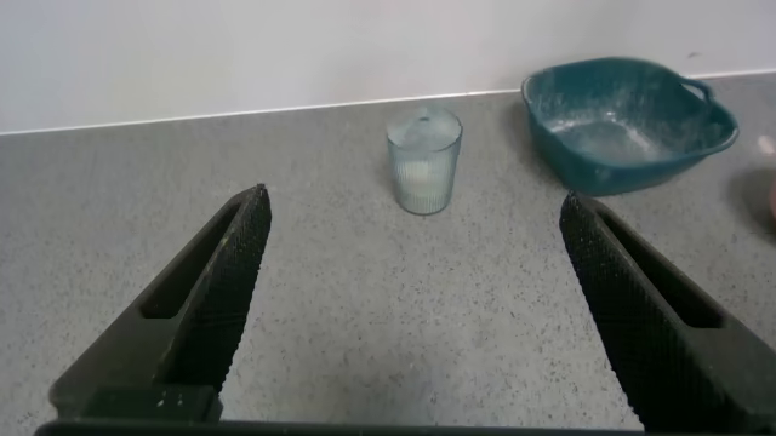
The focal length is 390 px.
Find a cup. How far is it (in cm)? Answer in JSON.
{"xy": [423, 160], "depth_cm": 41.2}
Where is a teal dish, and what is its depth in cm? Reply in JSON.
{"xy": [625, 121], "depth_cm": 55.7}
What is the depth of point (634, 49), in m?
0.603
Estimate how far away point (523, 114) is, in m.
0.609
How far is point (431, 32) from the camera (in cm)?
58.3
